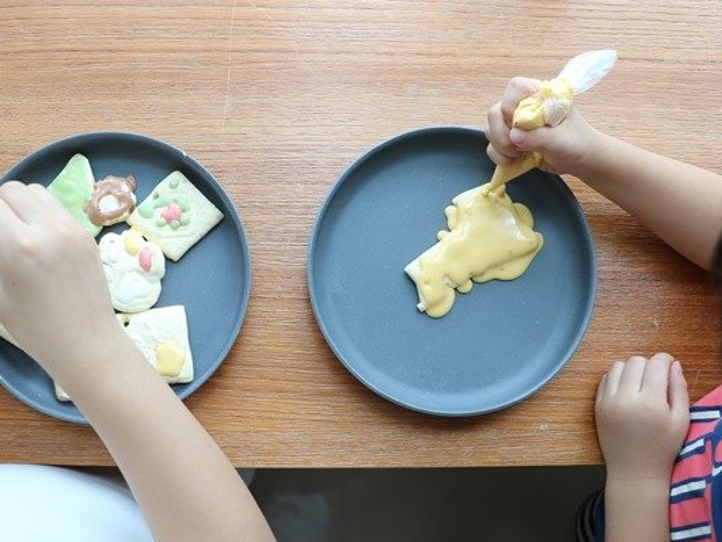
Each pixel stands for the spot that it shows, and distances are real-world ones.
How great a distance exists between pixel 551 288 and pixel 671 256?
0.43 ft

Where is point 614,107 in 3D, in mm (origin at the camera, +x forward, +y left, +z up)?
(875, -273, 176)

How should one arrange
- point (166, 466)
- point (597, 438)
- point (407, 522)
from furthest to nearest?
point (407, 522) → point (597, 438) → point (166, 466)

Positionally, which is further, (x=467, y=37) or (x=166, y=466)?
(x=467, y=37)

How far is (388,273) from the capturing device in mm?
824

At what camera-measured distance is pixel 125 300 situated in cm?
77

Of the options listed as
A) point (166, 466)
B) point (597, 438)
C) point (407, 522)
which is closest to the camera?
point (166, 466)

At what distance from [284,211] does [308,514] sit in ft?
2.28

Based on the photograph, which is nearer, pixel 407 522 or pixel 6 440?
pixel 6 440

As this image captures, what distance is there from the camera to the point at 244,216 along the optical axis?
808 mm

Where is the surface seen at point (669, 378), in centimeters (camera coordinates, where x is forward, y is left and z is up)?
(82, -31, -11)

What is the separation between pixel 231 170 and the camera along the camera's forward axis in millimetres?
816

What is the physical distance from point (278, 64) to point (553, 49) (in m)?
0.30

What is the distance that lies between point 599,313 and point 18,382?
0.59 metres

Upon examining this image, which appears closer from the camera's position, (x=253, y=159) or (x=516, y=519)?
(x=253, y=159)

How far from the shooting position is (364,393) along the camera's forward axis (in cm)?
78

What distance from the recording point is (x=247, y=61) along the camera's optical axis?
0.84 metres

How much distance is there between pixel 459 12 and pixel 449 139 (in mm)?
147

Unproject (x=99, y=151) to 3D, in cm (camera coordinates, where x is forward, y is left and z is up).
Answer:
(81, 27, 13)

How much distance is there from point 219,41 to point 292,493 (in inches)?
31.1

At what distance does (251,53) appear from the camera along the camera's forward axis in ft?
2.76

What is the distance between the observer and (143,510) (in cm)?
71

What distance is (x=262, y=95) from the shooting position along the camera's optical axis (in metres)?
0.83
